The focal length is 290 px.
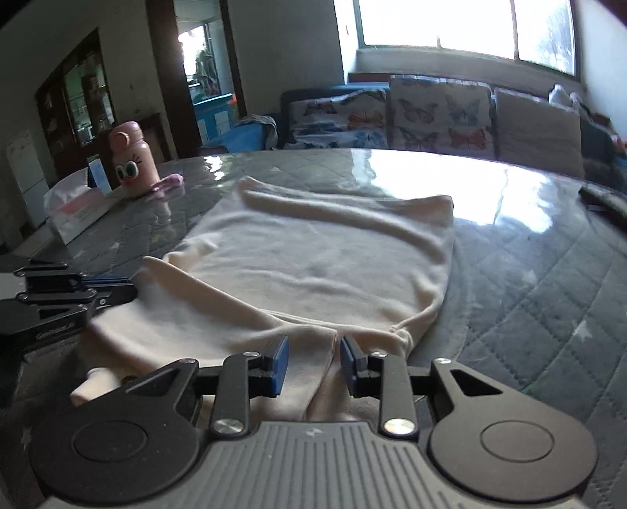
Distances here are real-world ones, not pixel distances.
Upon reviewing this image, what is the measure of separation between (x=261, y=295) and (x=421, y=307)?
126mm

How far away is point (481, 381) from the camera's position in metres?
0.070

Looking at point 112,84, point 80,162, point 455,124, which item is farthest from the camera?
point 80,162

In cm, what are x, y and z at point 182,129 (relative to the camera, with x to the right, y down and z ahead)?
(-124.2, -134.4, 231.5)

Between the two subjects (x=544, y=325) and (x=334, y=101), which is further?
(x=334, y=101)

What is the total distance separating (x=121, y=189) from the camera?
1.848 ft

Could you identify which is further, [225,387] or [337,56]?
[337,56]

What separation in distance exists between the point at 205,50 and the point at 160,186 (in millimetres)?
4029

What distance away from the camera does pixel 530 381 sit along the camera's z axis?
13.9 cm

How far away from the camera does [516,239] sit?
0.830 ft

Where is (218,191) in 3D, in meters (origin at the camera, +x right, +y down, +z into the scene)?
(-0.149, -0.126, 0.430)

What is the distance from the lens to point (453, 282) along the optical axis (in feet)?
0.723

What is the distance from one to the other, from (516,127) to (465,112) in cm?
32.2

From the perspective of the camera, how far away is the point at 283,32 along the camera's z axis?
4.877 feet

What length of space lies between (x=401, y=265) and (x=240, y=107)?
2.224 meters

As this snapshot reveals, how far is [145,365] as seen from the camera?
150 millimetres

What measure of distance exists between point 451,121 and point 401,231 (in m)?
1.478

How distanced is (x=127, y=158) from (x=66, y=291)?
37.9 centimetres

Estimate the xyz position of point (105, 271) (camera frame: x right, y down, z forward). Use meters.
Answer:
(-0.263, 0.000, 0.300)

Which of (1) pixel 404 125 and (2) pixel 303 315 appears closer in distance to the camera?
(2) pixel 303 315

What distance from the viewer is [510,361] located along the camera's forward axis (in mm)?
155

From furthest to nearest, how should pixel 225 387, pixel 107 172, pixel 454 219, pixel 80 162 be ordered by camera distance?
1. pixel 80 162
2. pixel 107 172
3. pixel 454 219
4. pixel 225 387

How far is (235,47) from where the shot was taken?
1.627m
